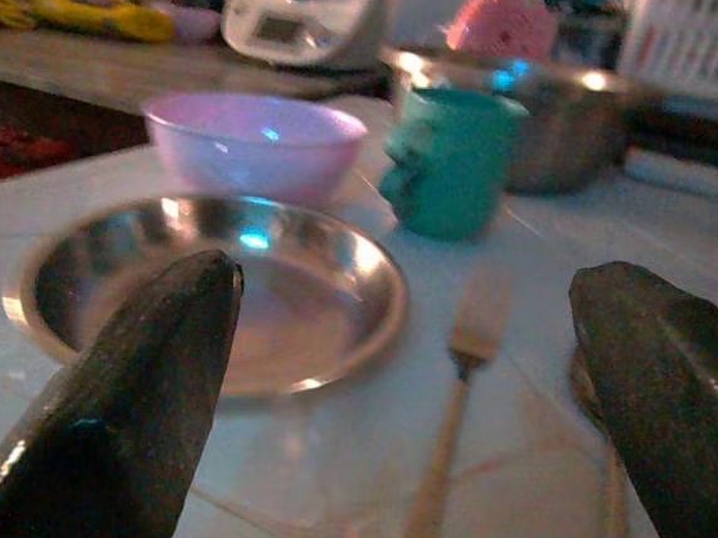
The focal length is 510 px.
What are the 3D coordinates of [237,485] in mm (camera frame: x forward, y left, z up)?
(153, 36, -64)

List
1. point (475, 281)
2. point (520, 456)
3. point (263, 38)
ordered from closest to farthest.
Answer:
point (520, 456)
point (475, 281)
point (263, 38)

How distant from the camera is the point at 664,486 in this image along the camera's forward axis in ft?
0.24

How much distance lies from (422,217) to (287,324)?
0.14 meters

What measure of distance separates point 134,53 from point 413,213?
70.6 centimetres

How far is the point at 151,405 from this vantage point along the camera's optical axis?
0.209 ft

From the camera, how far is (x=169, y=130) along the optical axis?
0.914ft

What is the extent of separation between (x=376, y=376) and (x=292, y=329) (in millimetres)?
44

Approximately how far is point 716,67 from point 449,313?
0.61 metres

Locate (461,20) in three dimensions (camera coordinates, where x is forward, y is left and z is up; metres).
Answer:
(0.658, -0.135, 0.327)

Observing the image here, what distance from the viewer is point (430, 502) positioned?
159mm

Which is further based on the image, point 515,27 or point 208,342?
point 515,27

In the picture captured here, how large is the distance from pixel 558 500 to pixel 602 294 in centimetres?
10.8

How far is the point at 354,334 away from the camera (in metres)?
0.23

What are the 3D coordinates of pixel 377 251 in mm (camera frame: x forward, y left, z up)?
(255, -9, 9)

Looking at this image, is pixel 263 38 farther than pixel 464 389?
Yes

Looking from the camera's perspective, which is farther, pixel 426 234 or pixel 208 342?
pixel 426 234

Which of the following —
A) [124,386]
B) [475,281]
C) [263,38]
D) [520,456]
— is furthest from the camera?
[263,38]

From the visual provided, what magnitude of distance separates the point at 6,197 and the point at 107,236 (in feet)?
0.30

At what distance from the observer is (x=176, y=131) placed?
0.907ft

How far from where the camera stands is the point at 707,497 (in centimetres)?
6.5

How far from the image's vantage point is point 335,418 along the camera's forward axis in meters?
0.18

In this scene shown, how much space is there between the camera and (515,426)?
0.19 meters
